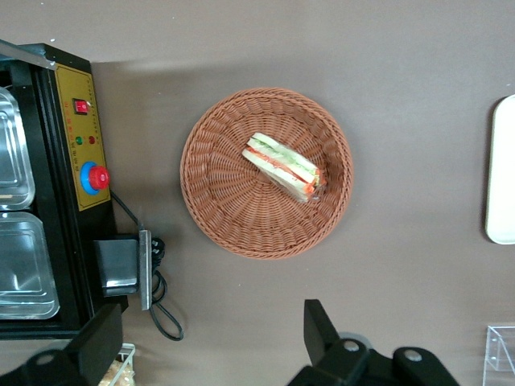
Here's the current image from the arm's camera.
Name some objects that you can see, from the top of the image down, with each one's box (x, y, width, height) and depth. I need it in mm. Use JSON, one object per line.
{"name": "black machine", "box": [0, 44, 127, 295], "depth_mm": 469}
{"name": "brown wicker basket", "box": [180, 88, 173, 171], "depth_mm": 583}
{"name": "clear plastic container", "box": [0, 88, 35, 123], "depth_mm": 475}
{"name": "wrapped sandwich", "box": [242, 133, 84, 69], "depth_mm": 477}
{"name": "clear plastic container", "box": [0, 211, 60, 108], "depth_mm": 530}

